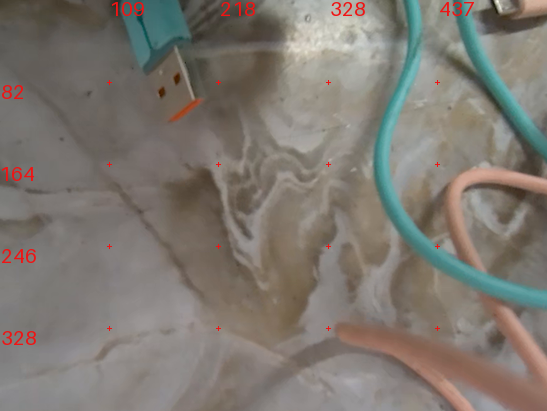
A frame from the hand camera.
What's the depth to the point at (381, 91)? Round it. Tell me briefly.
Estimated at 12 cm.

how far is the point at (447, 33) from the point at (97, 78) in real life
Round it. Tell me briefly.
~10 cm

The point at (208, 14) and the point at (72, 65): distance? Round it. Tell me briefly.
roughly 4 cm

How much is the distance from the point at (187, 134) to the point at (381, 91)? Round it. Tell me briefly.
The distance is about 5 cm.

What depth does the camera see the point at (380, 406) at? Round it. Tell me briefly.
11 cm from the camera.

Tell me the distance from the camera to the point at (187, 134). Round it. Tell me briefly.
Estimated at 10 cm.

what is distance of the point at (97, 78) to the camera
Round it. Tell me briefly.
9 cm, roughly.

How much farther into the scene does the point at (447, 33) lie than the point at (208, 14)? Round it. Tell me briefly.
2 cm behind.

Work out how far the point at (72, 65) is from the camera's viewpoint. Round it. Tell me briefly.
The point at (72, 65) sits about 9 cm away.

